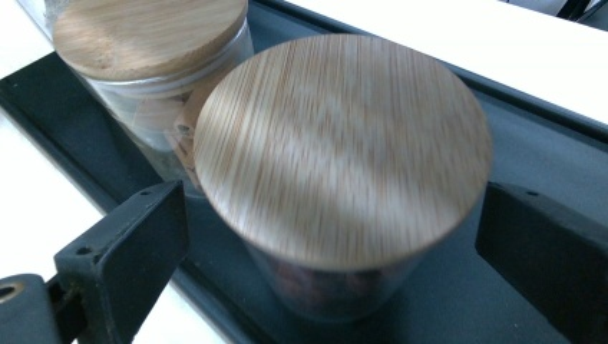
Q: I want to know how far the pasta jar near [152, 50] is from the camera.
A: Roughly 9.7 cm.
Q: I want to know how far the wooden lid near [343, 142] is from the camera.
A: Roughly 7.1 cm.
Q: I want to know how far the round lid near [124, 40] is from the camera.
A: Roughly 10.0 cm.
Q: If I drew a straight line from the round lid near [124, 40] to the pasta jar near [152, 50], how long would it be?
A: The distance is about 1.3 cm.
